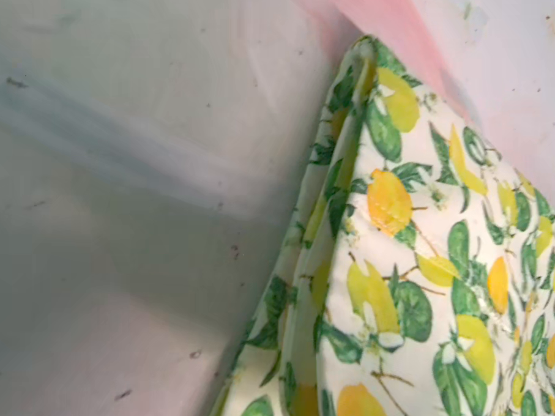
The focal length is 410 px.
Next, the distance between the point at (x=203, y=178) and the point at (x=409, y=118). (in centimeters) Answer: 8.2 centimeters
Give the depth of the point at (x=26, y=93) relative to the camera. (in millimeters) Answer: 120 millimeters
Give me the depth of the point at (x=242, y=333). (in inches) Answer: 5.8 inches
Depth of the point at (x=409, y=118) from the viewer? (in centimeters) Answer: 15.9 centimeters
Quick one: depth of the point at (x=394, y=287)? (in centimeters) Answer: 14.8 centimeters
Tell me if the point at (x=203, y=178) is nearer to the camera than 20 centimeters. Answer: Yes
